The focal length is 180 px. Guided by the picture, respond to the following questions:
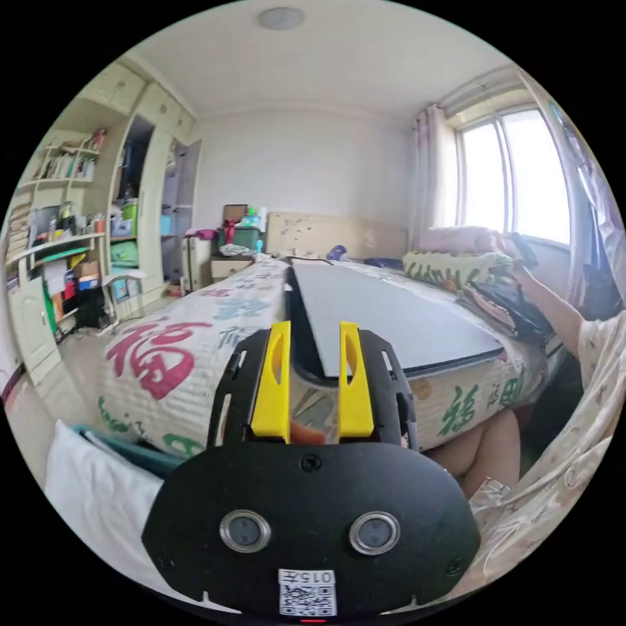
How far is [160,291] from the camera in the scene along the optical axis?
216.9 cm

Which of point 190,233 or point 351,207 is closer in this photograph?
point 190,233

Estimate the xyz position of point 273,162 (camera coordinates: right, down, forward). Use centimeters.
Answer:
(-68.2, -243.3, 217.2)

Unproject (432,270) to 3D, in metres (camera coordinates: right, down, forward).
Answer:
(1.021, -0.432, 1.401)

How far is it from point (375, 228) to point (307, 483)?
10.779 ft

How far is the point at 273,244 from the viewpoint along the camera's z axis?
2595 millimetres

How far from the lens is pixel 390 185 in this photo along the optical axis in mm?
2498

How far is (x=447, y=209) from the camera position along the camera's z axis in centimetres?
182.1

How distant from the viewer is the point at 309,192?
245.6cm

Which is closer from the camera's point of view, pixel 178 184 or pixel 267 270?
pixel 267 270

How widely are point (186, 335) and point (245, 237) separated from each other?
7.577 ft

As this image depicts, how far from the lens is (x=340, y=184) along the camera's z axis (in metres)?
2.446

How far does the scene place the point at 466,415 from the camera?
325 millimetres

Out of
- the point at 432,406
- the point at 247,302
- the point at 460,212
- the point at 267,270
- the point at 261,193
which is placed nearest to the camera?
the point at 432,406

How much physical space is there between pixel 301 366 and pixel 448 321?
50.3 cm

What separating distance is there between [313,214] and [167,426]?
297.1cm

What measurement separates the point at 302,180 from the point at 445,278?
2470mm

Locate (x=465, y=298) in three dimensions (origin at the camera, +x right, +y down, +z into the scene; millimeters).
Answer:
(822, -115, 812)

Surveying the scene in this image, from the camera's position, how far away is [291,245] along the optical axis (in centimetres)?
263.9

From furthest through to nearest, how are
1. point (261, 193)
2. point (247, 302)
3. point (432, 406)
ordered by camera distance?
point (261, 193)
point (247, 302)
point (432, 406)

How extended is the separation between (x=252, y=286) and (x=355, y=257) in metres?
2.419

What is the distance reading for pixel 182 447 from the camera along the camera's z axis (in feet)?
0.737

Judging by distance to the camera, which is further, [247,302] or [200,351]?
[247,302]
